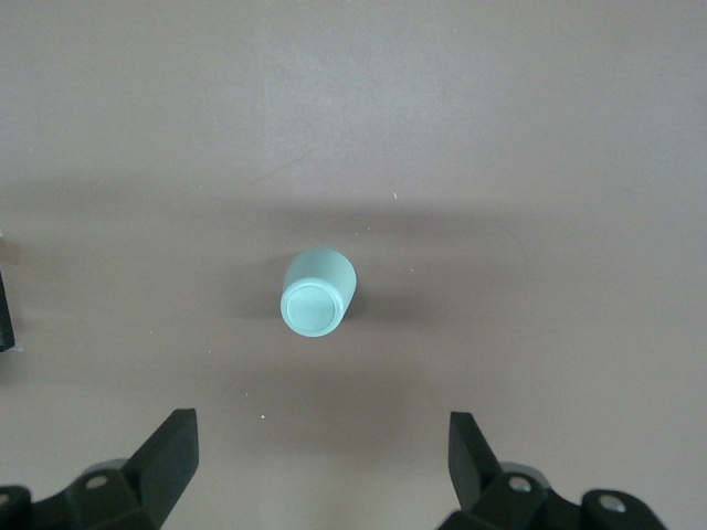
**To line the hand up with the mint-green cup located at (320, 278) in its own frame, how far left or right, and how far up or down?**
left by 18 mm, then up by 24 mm

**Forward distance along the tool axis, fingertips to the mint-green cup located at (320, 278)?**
219 mm

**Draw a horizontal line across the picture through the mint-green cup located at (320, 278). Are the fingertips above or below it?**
below

